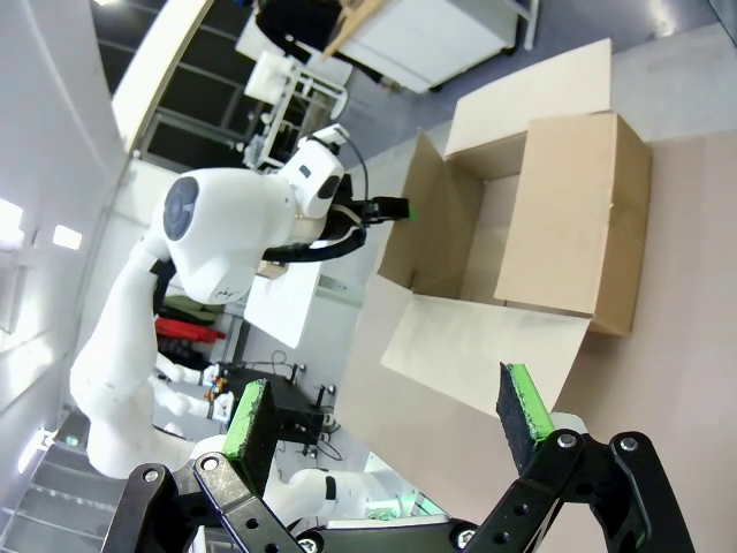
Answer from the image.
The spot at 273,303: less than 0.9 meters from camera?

no

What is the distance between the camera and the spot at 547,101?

about 0.51 meters

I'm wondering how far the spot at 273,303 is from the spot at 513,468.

about 1.52 meters

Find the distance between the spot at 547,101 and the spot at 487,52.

about 2.21 meters

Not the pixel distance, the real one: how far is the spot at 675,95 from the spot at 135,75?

about 4.71 meters

